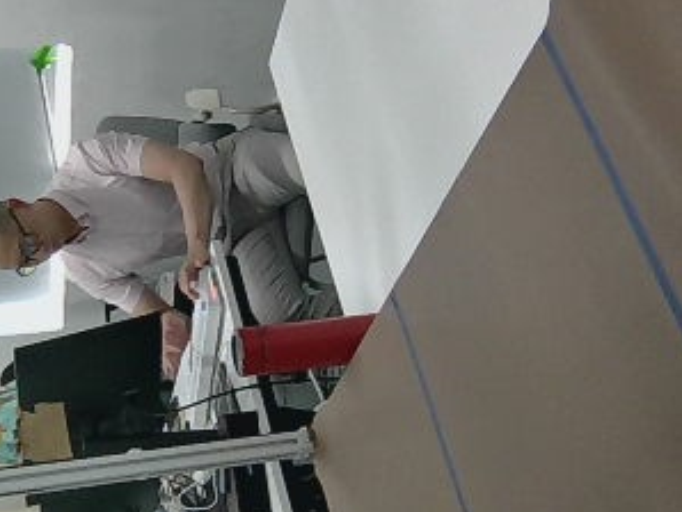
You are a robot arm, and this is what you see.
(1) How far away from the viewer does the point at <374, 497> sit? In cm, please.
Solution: 128.8 cm
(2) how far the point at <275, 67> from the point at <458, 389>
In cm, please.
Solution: 90.3 cm
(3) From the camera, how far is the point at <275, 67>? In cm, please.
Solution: 180.4 cm
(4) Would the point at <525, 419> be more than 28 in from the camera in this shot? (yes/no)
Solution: yes
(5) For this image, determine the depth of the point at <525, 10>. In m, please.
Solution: 1.083 m
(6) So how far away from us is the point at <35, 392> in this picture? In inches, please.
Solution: 82.4 in
